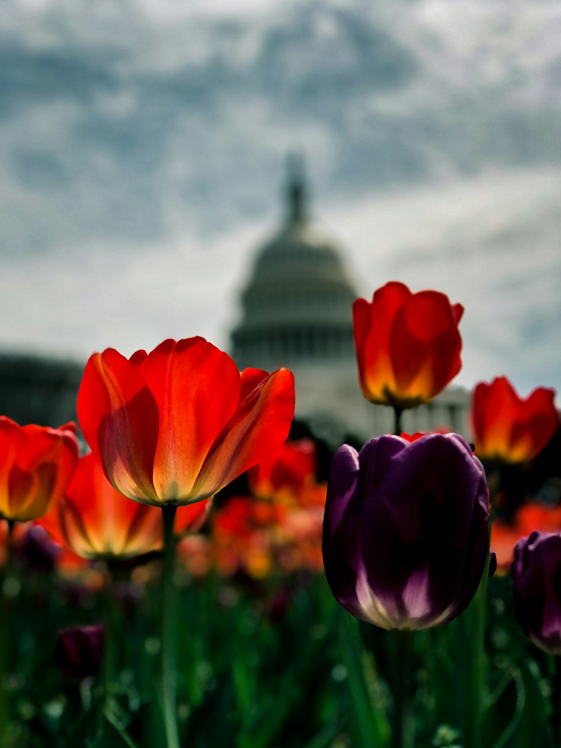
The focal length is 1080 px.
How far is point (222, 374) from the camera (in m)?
0.386
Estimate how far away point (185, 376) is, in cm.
38.9
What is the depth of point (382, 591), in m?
0.355
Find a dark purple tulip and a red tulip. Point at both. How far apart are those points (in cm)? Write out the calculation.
Dark purple tulip: at (405, 529), depth ≈ 35.2 cm
Red tulip: at (181, 420), depth ≈ 39.2 cm
Gap in the image plane ≈ 8.4 cm
Depth gap = 39.2 - 35.2 = 4.0 cm
Straight-line distance = √(gap in the image plane² + depth gap²) = √(8.4² + 4.0²) = 9.3 cm
